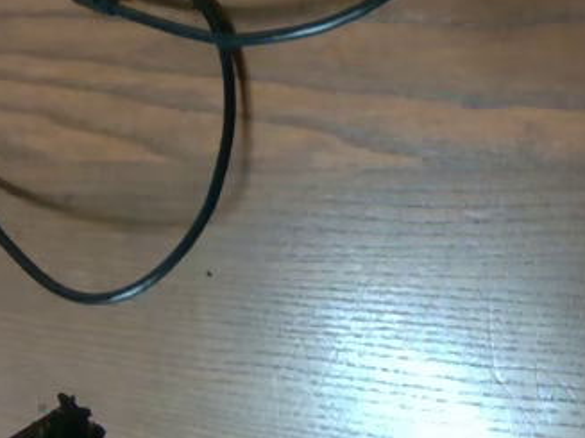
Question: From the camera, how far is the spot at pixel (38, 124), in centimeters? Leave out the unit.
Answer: 27.2

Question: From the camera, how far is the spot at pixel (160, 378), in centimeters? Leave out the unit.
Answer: 27.8

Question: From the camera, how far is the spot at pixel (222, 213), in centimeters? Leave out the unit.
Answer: 24.5

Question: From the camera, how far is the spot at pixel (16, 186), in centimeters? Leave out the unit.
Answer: 28.5

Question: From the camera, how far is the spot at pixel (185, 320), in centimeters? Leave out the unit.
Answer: 26.4

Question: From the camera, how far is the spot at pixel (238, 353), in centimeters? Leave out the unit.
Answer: 25.7

